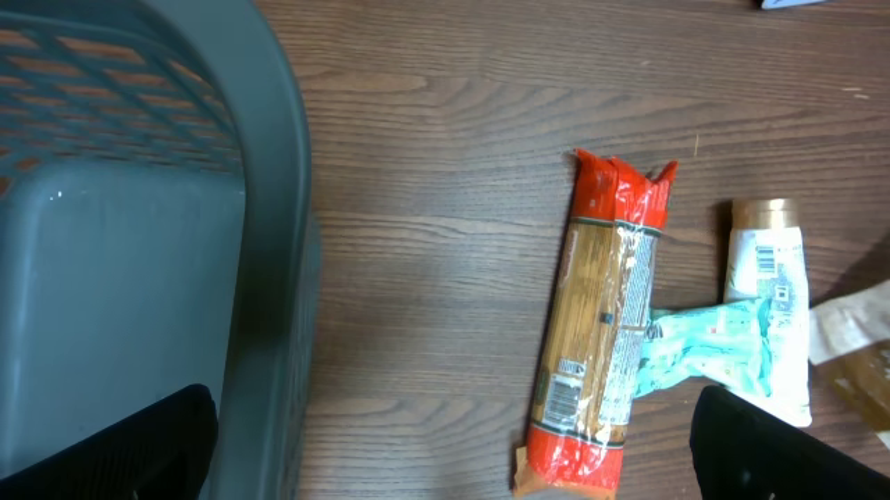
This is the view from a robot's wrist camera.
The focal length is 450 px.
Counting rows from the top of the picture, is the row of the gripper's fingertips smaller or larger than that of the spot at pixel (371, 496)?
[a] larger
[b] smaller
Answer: b
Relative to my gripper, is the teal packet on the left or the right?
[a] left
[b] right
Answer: b
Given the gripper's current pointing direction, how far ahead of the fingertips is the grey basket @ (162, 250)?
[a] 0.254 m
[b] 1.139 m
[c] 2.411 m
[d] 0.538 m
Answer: a
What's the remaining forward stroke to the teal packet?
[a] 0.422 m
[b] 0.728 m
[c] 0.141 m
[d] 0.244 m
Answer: d
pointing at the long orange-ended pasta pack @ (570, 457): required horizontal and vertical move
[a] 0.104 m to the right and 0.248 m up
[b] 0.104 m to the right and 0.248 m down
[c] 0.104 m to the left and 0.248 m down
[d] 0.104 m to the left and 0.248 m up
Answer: b
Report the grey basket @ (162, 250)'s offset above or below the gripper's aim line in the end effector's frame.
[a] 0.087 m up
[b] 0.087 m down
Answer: b
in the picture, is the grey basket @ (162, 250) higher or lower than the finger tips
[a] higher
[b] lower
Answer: a
